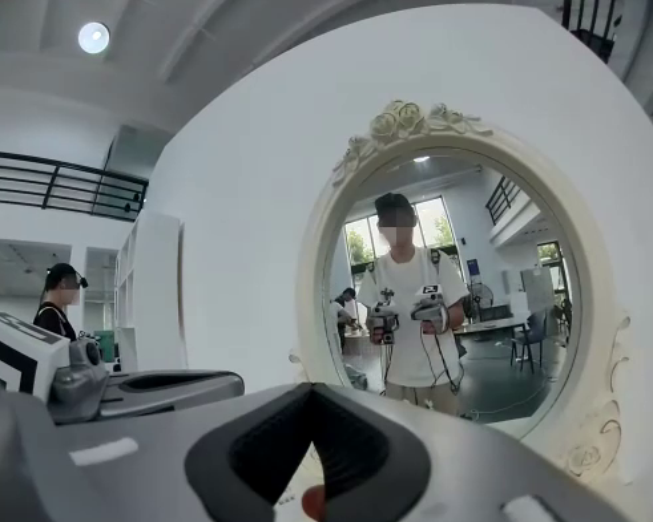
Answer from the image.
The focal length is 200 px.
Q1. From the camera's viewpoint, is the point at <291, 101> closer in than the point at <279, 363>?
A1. No

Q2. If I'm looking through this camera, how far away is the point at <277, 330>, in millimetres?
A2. 419 millimeters

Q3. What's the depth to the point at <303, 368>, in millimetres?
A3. 368 millimeters

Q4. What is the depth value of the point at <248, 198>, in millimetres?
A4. 551 millimeters

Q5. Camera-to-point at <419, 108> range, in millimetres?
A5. 310 millimeters

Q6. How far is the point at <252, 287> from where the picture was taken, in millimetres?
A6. 478 millimeters

